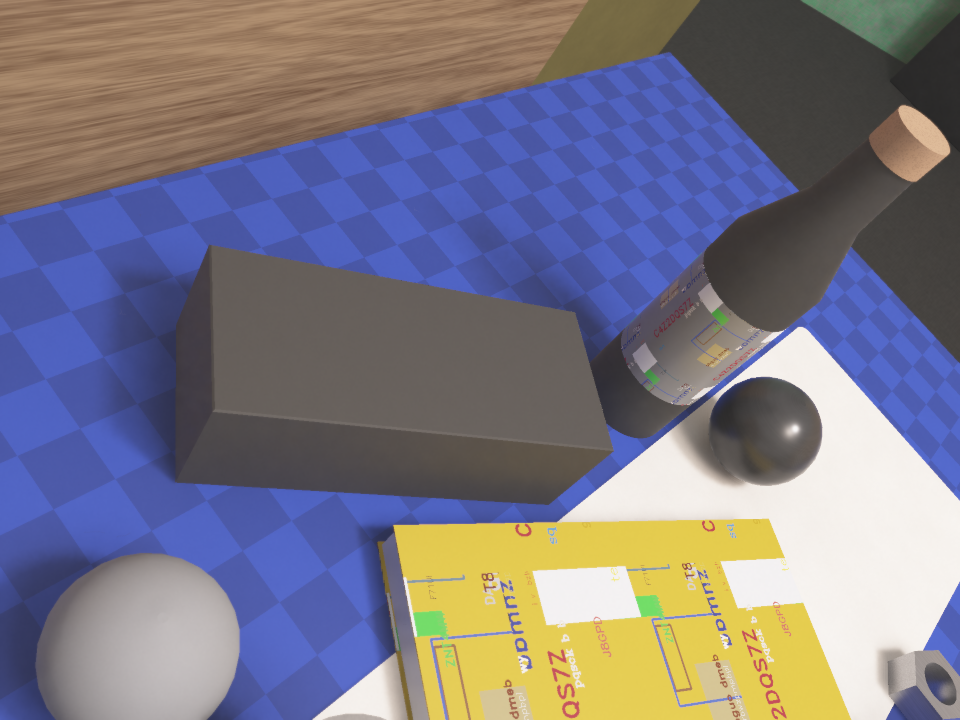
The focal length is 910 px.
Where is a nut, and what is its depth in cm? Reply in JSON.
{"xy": [915, 690], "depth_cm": 51.9}
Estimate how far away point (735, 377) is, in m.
0.634
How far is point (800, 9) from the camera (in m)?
2.974
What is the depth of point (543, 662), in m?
0.410
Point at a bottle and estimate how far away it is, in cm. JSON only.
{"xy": [755, 280], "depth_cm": 45.1}
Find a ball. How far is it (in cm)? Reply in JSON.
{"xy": [765, 431], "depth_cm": 52.7}
